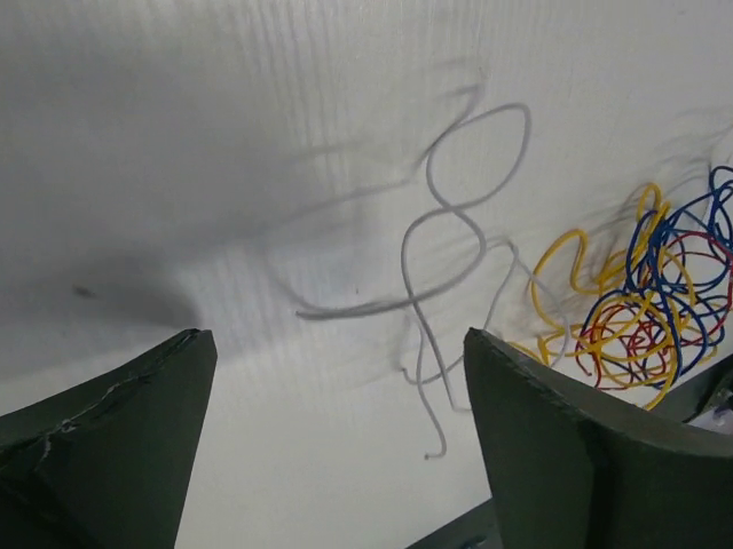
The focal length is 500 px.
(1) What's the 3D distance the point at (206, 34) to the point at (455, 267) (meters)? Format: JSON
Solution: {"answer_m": 0.127}
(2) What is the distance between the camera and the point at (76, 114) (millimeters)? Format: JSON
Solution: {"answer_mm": 109}
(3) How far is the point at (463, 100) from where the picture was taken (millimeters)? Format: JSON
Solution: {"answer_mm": 160}
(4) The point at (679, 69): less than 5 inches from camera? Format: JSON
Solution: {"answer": false}
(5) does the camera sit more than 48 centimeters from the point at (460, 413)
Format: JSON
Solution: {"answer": false}
